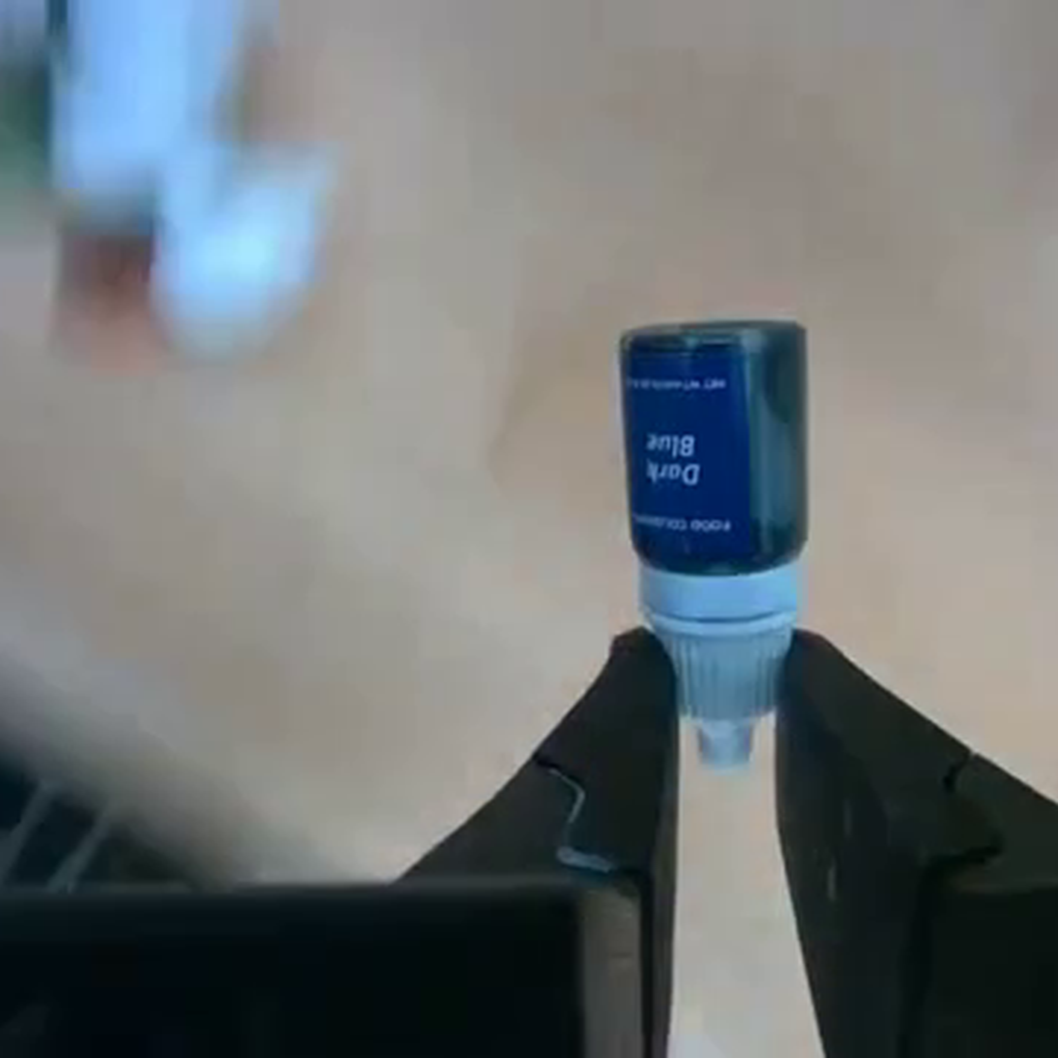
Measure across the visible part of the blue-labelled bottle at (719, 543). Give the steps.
Actual size ≈ 1.6 cm
Endpoints: (637, 547), (804, 540)
Size in pixels = √((804 - 637)² + (547 - 540)²) = 167 px
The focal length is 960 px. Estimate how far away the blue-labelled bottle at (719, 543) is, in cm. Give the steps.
Distance from the camera = focal length · actual size / size in pixels = 960 · 1.6 / 167 = 9.2 cm
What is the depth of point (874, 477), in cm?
15.6
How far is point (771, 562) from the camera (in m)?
0.09
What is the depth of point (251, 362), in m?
0.17
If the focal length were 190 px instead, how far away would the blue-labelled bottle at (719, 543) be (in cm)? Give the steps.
Distance from the camera = focal length · actual size / size in pixels = 190 · 1.6 / 167 = 1.8 cm
